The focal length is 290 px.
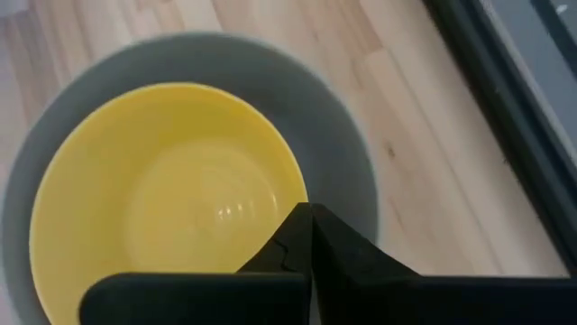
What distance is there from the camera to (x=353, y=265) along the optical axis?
0.204ft

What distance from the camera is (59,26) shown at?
0.195m

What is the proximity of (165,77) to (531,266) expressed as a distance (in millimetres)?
228

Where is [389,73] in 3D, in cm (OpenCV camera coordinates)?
(6.7, -5.9, 18.8)

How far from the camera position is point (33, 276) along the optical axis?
11.5 centimetres

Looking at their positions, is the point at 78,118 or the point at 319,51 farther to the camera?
the point at 319,51

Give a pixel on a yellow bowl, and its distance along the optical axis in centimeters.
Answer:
[171, 199], 14.2 centimeters

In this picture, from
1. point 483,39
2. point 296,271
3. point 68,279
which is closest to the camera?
point 296,271

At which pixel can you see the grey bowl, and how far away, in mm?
(351, 154), 145 mm

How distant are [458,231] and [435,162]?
0.043 m

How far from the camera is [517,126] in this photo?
16.8 cm

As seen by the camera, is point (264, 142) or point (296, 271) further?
point (264, 142)

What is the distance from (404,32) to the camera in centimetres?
19.3

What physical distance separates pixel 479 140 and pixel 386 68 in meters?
0.074

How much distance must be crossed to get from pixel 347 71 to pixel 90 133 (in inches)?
5.79

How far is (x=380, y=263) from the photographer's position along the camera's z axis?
6.4 centimetres

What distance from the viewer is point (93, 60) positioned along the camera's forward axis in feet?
0.627

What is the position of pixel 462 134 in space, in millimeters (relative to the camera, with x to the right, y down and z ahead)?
(111, -19, 182)

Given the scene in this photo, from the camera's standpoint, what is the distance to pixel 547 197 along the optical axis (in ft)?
0.545
